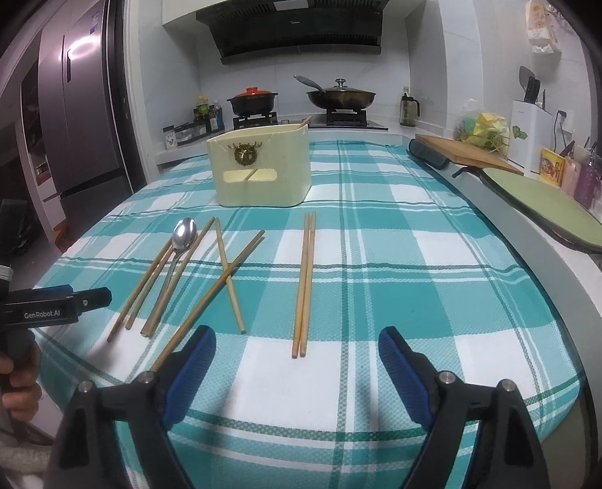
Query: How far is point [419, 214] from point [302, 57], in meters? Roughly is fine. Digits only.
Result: 1.25
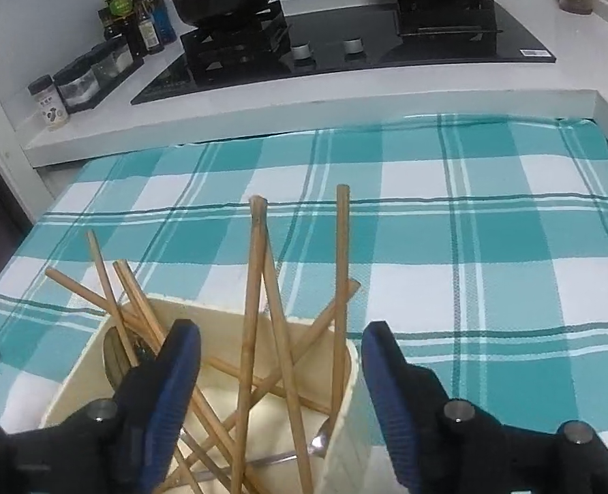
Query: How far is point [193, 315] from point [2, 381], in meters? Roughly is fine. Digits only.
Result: 0.32
